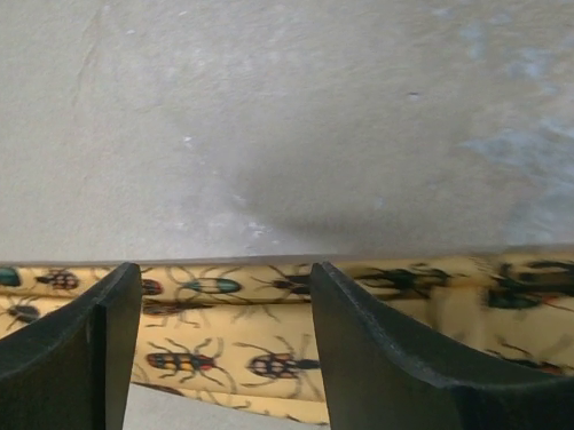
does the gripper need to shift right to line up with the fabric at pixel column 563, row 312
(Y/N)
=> Y
